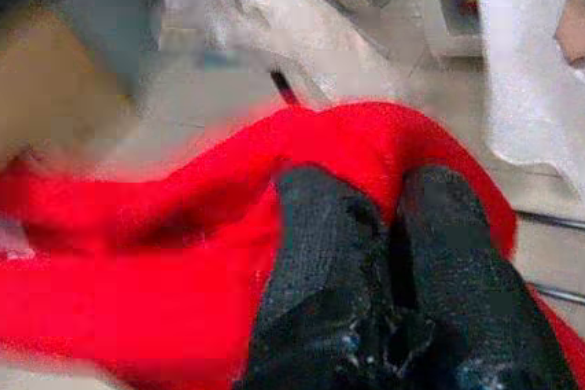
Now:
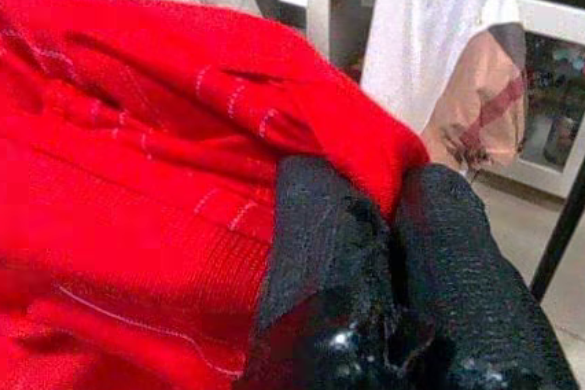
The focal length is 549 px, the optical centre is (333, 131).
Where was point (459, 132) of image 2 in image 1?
out of view
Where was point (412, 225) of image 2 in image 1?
on the gripper
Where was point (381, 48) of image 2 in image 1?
out of view
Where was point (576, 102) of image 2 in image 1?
out of view
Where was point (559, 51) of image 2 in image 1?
out of view
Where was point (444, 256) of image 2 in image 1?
on the gripper
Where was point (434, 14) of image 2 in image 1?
out of view
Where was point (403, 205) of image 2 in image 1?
on the gripper
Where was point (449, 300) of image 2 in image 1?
on the gripper
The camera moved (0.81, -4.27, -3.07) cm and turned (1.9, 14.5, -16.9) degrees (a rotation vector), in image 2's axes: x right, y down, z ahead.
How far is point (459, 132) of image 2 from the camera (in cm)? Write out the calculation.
In image 1: out of view, so can't triangulate
Depth ≈ 48.0 cm
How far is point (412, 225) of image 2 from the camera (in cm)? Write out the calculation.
In image 1: it moves with the camera, so can't triangulate
Depth ≈ 7.4 cm
